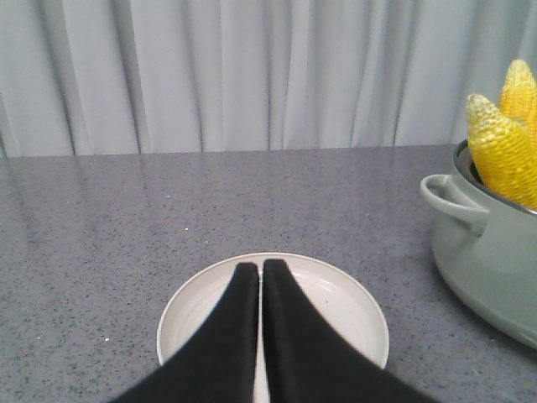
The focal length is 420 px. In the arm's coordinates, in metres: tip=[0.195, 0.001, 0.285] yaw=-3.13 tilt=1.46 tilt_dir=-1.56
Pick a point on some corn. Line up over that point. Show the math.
Corn: at (504, 155)
Where the gripper would land: below the image
Error right in the image ≈ 0.193 m
Error up in the image ≈ 0.207 m
Image right, in the arm's axes = (cos(yaw), sin(yaw)) = (cos(-3.13), sin(-3.13)) = (-1.000, -0.012)
Image up, in the arm's axes = (-sin(yaw), cos(yaw)) = (0.012, -1.000)
Move = error right * image right + error up * image up = 0.193 * (-1.000, -0.012) + 0.207 * (0.012, -1.000) = (-0.191, -0.209) m
Target = tip + move = (0.195, 0.001) + (-0.191, -0.209) = (0.004, -0.208) m
Distance to move = sqrt((-0.191)^2 + (-0.209)^2) = 0.283 m
Lined up before the move (within 0.02 m)? 0.283 >= 0.02, so no
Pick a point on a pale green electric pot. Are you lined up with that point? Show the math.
Pale green electric pot: at (483, 232)
Where the gripper would land: below the image
Error right in the image ≈ 0.185 m
Error up in the image ≈ 0.192 m
Image right, in the arm's axes = (cos(yaw), sin(yaw)) = (cos(-3.13), sin(-3.13)) = (-1.000, -0.012)
Image up, in the arm's axes = (-sin(yaw), cos(yaw)) = (0.012, -1.000)
Move = error right * image right + error up * image up = 0.185 * (-1.000, -0.012) + 0.192 * (0.012, -1.000) = (-0.183, -0.194) m
Target = tip + move = (0.195, 0.001) + (-0.183, -0.194) = (0.012, -0.193) m
Distance to move = sqrt((-0.183)^2 + (-0.194)^2) = 0.267 m
Lined up (within 0.02 m)? 0.267 >= 0.02, so no
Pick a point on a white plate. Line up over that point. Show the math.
White plate: at (341, 300)
Where the gripper would land: below the image
Error right in the image ≈ 0.078 m
Error up in the image ≈ 0.206 m
Image right, in the arm's axes = (cos(yaw), sin(yaw)) = (cos(-3.13), sin(-3.13)) = (-1.000, -0.012)
Image up, in the arm's axes = (-sin(yaw), cos(yaw)) = (0.012, -1.000)
Move = error right * image right + error up * image up = 0.078 * (-1.000, -0.012) + 0.206 * (0.012, -1.000) = (-0.076, -0.207) m
Target = tip + move = (0.195, 0.001) + (-0.076, -0.207) = (0.119, -0.206) m
Distance to move = sqrt((-0.076)^2 + (-0.207)^2) = 0.221 m
Lined up before the move (within 0.02 m)? 0.221 >= 0.02, so no
